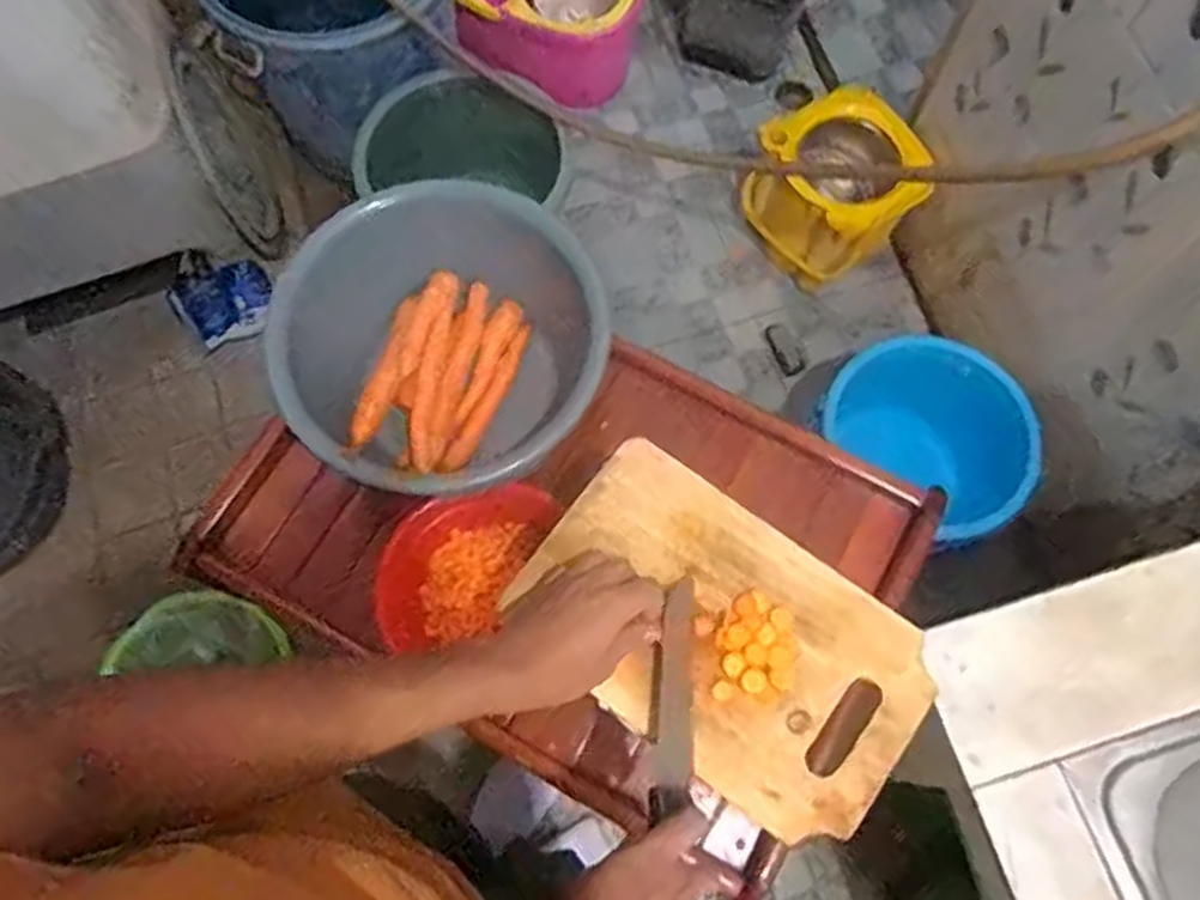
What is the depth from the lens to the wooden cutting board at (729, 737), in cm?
63.4
